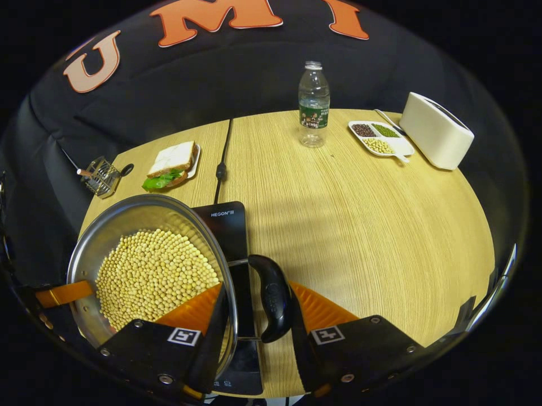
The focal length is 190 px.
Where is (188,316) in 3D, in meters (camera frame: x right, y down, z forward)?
(-0.048, 0.078, 0.081)

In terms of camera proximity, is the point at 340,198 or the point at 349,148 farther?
the point at 349,148

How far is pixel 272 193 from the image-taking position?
0.266 meters

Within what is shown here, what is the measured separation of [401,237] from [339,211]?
108 millimetres

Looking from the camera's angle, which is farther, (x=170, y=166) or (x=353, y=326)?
(x=170, y=166)

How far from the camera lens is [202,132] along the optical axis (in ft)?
1.288

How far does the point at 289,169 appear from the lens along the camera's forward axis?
29.2 cm

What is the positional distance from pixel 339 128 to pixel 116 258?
0.513m

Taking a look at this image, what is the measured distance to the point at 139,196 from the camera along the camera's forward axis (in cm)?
17.0

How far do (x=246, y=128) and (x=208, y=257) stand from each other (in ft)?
1.082

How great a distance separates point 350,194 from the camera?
10.07 inches

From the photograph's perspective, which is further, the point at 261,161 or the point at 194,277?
the point at 261,161

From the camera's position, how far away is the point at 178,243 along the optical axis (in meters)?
0.194

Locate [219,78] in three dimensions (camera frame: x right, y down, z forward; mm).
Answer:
(-140, -427, 401)

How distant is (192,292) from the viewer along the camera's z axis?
15.7 cm

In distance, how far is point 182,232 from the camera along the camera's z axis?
0.193 metres

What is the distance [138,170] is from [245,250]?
348 mm

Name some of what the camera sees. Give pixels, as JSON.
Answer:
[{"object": "white toaster", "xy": [436, 131]}, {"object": "water bottle", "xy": [313, 105]}]
